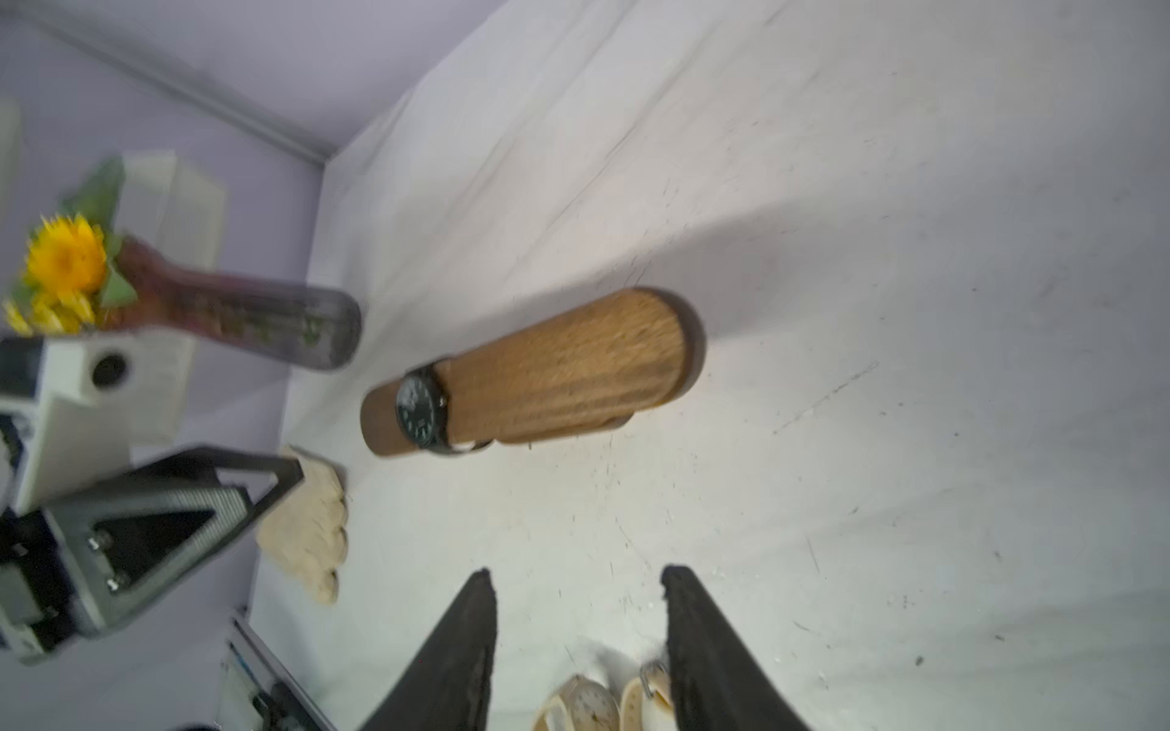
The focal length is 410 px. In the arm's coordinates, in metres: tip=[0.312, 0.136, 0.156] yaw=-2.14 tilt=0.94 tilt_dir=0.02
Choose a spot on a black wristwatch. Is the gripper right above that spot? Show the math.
Black wristwatch: pixel (420, 399)
Where the gripper would land: (753, 533)
Offset right in the image ≈ -0.157 m
Offset up in the image ≈ 0.065 m
Image right, in the arm's axes = (cos(yaw), sin(yaw)) = (cos(-2.14), sin(-2.14)) = (-0.539, -0.842)
Image up, in the arm's axes = (-sin(yaw), cos(yaw)) = (0.842, -0.539)
Move = offset right × image right + offset up × image up = -0.157 × (-0.539, -0.842) + 0.065 × (0.842, -0.539) = (0.139, 0.097) m
Target = tip + move = (0.312, 0.136) + (0.139, 0.097) = (0.451, 0.233) m
Length of the move = √(0.139² + 0.097²) = 0.169 m
Lined up (within 0.02 m)? 0.169 ≥ 0.02, so no
